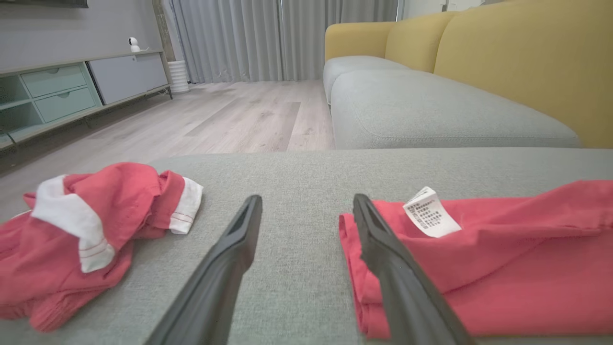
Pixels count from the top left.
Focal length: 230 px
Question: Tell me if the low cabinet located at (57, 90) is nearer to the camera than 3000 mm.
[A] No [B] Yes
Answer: B

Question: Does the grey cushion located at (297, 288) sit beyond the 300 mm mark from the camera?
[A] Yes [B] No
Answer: B

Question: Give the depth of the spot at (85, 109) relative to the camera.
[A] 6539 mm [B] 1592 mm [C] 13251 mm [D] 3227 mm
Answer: B

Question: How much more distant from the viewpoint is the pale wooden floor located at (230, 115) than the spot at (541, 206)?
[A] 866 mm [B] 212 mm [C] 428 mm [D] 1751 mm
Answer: D

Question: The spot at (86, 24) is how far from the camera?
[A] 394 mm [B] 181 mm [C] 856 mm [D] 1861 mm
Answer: D

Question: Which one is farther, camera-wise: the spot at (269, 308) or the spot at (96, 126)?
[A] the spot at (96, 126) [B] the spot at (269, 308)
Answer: A

